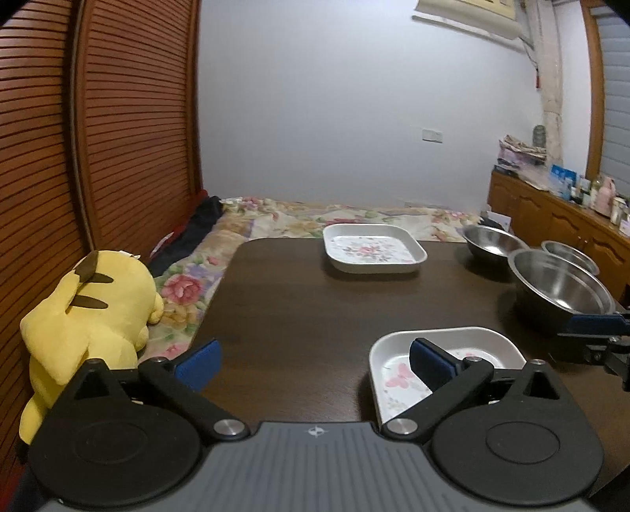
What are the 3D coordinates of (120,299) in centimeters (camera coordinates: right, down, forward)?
(-39.7, 5.4, 48.3)

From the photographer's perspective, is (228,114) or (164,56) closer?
(164,56)

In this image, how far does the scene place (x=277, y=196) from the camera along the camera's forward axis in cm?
214.4

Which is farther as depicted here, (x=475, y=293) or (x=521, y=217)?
(x=521, y=217)

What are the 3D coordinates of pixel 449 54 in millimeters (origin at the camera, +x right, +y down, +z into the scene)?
(974, -1638, 1570)

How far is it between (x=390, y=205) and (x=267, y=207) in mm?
1143

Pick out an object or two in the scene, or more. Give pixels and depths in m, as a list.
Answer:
- cluttered wooden cabinet (551,209): 1.311 m
- flowered bed (276,217): 1.298 m
- large steel bowl (559,284): 0.319 m
- yellow plush toy (91,315): 0.425 m
- dark table (295,299): 0.339 m

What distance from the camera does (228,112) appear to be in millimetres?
1830

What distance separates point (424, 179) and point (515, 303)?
1.969 metres

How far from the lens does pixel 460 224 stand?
4.409 ft

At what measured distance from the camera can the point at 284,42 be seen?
1.577m

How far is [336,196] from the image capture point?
2142 millimetres

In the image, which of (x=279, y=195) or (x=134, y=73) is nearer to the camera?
(x=134, y=73)

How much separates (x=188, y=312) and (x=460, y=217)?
53.67 inches

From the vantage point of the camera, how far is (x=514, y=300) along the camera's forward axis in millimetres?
339

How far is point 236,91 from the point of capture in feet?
5.744

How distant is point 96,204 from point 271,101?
63.96 inches

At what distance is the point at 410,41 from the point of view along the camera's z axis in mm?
1553
